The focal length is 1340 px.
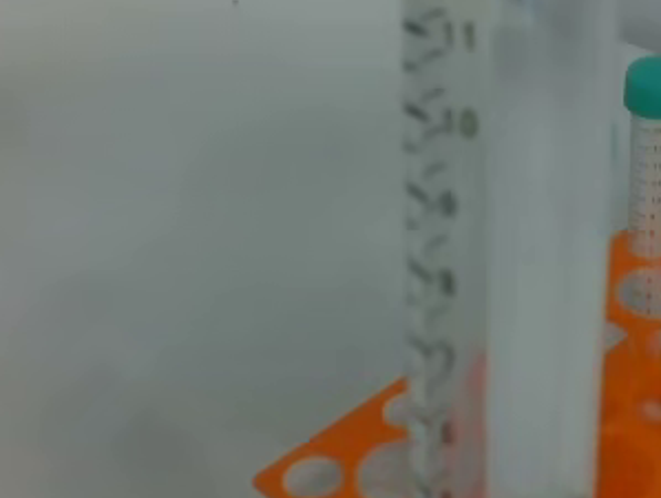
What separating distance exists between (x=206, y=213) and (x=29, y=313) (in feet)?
0.271

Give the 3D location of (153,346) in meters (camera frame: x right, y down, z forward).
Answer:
(-0.062, 0.034, 0.483)

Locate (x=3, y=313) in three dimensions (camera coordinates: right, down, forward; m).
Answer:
(-0.118, 0.023, 0.505)

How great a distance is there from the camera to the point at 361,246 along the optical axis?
52.1cm

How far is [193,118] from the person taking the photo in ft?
2.002

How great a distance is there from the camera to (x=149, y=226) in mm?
543

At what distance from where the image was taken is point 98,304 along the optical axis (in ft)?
1.654

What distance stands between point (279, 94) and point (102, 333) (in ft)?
0.578

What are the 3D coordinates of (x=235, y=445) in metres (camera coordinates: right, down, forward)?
(-0.030, 0.063, 0.438)

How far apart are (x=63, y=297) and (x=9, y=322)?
0.021 meters

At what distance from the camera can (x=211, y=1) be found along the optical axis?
708 mm

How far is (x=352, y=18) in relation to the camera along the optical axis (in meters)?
0.680

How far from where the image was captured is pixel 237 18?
27.14 inches

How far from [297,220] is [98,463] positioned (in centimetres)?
14.3

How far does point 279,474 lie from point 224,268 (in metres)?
0.156

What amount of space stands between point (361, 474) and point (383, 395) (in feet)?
0.083

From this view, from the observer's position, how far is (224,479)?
42.7cm

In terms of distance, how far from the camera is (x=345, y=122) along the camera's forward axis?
59.9 cm
